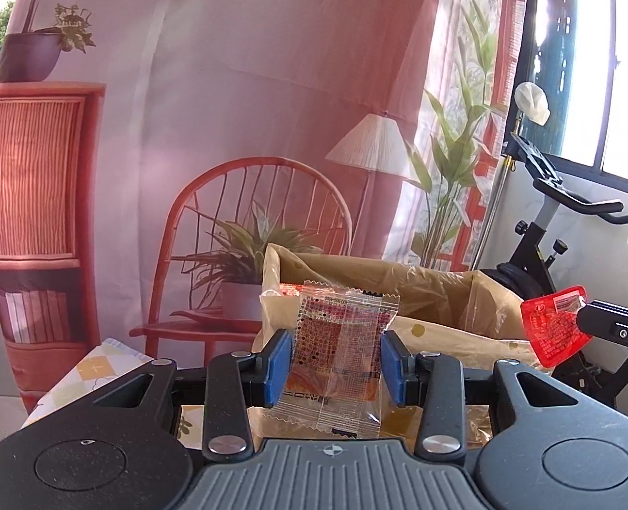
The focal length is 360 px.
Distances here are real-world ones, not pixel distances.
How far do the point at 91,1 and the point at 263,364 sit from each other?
60.8 centimetres

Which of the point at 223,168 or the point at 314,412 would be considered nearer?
the point at 314,412

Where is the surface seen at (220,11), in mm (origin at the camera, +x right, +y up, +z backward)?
(-163, 405, -495)

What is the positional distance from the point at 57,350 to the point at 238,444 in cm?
68.1

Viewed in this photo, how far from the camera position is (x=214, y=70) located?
53.3 centimetres

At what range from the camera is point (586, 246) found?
115.6 centimetres

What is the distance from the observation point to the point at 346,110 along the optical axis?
26.77 inches

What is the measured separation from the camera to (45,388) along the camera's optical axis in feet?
1.762

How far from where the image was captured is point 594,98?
1192mm

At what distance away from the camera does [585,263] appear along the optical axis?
3.786 ft

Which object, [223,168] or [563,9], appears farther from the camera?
[563,9]

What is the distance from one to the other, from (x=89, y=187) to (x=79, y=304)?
0.674ft

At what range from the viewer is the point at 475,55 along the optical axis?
0.796 meters

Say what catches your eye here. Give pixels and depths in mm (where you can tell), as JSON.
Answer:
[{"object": "open cardboard box", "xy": [437, 293], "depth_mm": 478}, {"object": "red snack packet", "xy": [556, 329]}, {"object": "clear snack packet", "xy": [338, 356]}, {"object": "patterned cloth", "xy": [98, 365], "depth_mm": 455}]

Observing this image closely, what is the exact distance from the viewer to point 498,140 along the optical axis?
37.28 inches

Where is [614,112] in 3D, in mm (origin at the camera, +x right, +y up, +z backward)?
(1313, 631, -1094)

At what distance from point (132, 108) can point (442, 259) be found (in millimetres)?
869

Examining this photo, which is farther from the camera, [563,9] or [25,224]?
[563,9]
